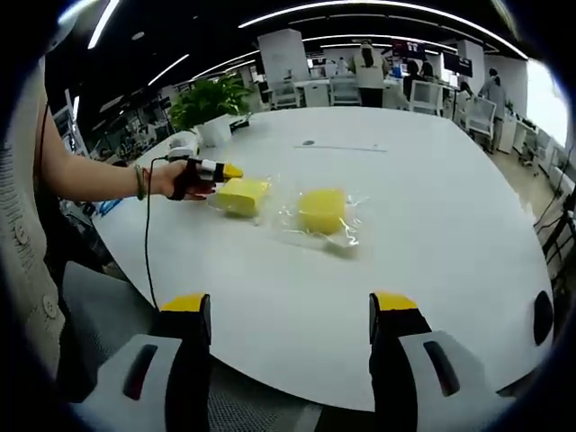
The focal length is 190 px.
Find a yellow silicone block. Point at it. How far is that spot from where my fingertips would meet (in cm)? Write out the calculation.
Where the fingertips would meet: pixel (304, 290), depth ~ 12.8 cm
Yellow silicone block: pixel (322, 206), depth ~ 30.1 cm
Forward = object depth - fingertip depth = 30.1 - 12.8 = 17.3 cm
Right of the fingertips ~ 4.2 cm
Down from the fingertips ~ -6.6 cm
Total distance = sqrt(forward**2 + right**2 + down**2) = sqrt(17.3**2 + 4.2**2 + (-6.6)**2) = 19.0 cm
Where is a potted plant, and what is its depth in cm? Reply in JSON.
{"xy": [202, 108], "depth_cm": 61.3}
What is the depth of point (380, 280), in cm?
22.5
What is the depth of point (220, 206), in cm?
38.6
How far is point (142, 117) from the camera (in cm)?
399.6
